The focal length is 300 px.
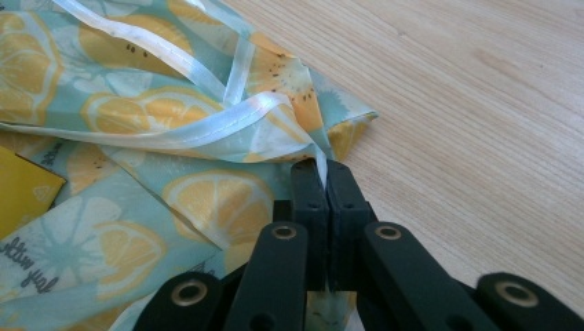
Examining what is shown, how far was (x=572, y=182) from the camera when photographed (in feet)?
0.373

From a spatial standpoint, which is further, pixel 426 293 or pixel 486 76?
pixel 486 76

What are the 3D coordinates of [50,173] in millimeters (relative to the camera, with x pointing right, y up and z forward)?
(-75, -2, 92)

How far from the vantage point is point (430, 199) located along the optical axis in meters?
0.113

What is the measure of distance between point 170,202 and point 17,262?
0.043m

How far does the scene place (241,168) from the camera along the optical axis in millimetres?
97

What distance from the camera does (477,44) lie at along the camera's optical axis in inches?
5.59

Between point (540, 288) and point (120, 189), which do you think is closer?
point (540, 288)

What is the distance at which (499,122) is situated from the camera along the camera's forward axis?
4.92 inches

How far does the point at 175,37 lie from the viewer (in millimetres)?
123

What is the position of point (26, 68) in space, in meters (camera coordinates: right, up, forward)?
(-0.096, 0.035, 0.108)

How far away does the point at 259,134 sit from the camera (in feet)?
0.308

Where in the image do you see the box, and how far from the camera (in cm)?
[19,196], 8.6 cm

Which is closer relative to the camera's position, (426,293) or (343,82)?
(426,293)

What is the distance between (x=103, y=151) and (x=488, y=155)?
0.143 meters

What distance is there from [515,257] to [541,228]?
0.62 inches

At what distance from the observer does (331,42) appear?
0.145m

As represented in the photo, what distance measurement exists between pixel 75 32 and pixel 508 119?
18.4 centimetres
